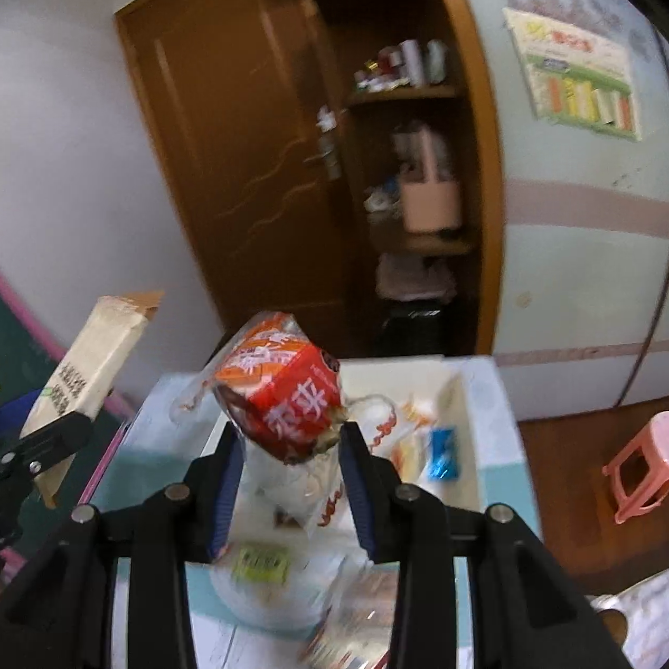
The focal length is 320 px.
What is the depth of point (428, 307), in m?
1.05
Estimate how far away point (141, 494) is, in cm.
42.5
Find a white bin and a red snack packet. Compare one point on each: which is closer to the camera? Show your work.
White bin: pixel (469, 458), depth ≈ 28.6 cm
Red snack packet: pixel (282, 399), depth ≈ 9.2 cm
Compare the depths: 9.2 < 28.6
Closer: red snack packet
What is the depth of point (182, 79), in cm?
100.1
